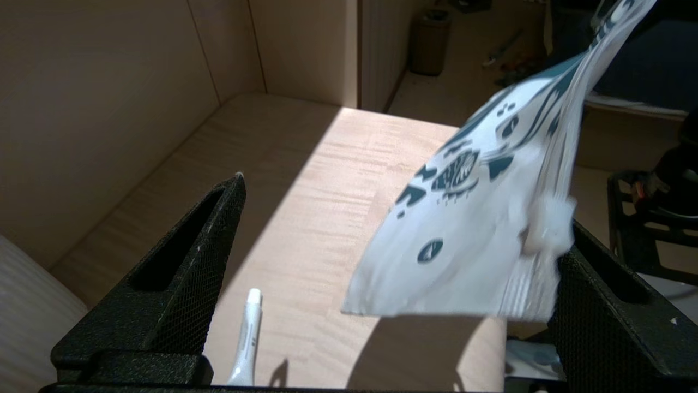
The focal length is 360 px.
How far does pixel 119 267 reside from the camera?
0.948 feet

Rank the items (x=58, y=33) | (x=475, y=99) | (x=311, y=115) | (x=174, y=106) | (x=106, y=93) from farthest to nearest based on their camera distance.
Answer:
(x=475, y=99) > (x=311, y=115) > (x=174, y=106) > (x=106, y=93) > (x=58, y=33)

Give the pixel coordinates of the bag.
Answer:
(479, 234)

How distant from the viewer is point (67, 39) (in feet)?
0.87

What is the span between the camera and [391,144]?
0.39m

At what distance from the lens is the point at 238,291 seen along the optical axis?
10.74 inches

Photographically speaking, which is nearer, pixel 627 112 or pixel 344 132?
pixel 344 132

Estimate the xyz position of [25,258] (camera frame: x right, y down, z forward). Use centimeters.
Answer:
(-19.3, 3.4, 21.0)

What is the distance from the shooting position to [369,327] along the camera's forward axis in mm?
252

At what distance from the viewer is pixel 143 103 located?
340mm

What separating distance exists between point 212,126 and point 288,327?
27.3 cm

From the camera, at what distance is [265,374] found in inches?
9.08

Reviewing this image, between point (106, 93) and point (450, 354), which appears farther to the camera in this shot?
point (106, 93)

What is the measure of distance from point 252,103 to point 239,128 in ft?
0.18

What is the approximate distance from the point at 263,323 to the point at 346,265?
0.252 feet

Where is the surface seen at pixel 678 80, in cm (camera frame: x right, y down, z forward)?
(95.6, -35.0, 101.6)

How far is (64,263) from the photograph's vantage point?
0.29m

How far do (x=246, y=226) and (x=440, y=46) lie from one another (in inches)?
70.52
